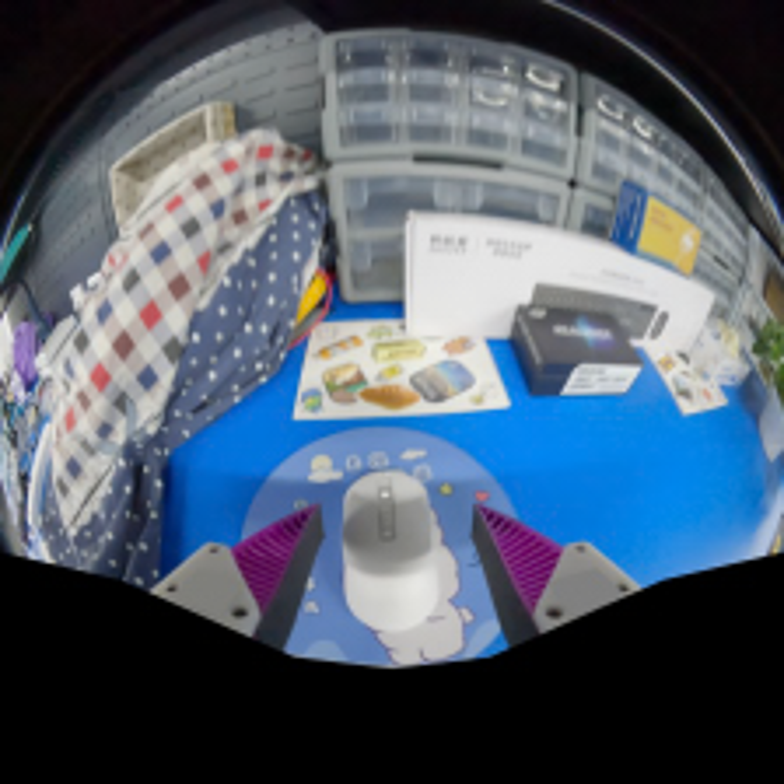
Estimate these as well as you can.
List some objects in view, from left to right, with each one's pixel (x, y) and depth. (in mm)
- blue polka dot cloth: [239, 341], 259 mm
- sticker sheet: [351, 369], 323 mm
- clear plastic drawer cabinet: [372, 204], 293 mm
- round blue mouse pad: [463, 624], 158 mm
- small black box: [558, 351], 264 mm
- clear plastic drawer cabinet: [593, 215], 270 mm

